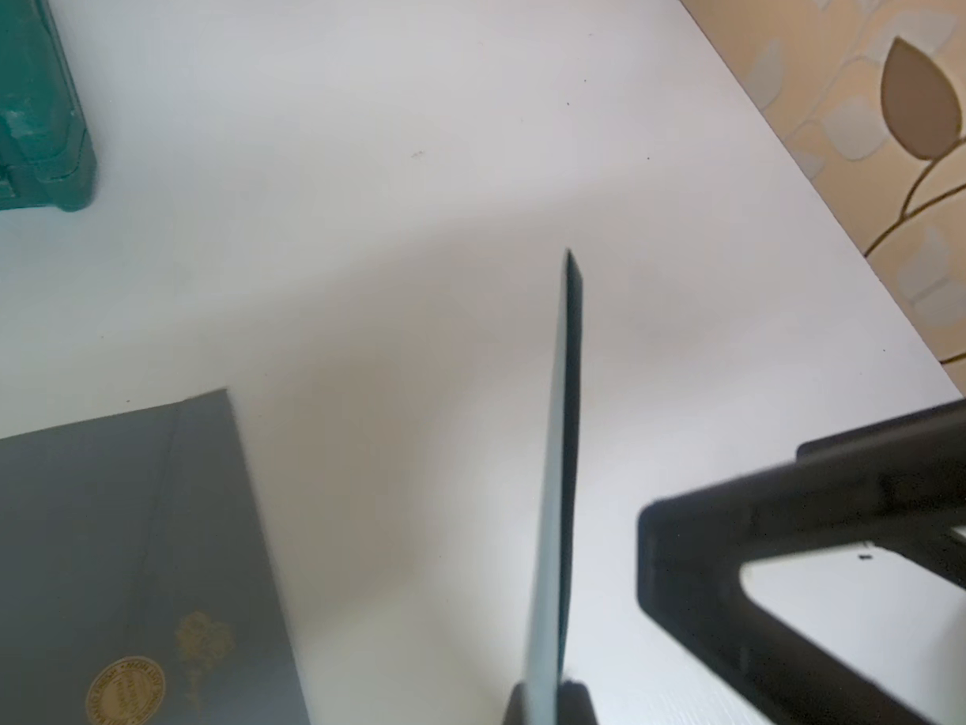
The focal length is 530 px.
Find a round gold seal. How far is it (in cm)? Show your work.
Location: (128, 687)
Edge pixels: (101, 671), (150, 719)
Apparent size = sqrt((150 - 101)**2 + (719 - 671)**2) = 69 px
Physical size ~ 2.6 cm
Distance from the camera = focal length * physical size / apparent size = 530 * 2.6 / 69 = 20.0 cm
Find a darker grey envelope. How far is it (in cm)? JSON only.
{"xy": [91, 533], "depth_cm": 21.9}
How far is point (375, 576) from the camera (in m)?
0.249
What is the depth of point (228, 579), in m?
0.229
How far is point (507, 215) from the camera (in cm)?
36.3
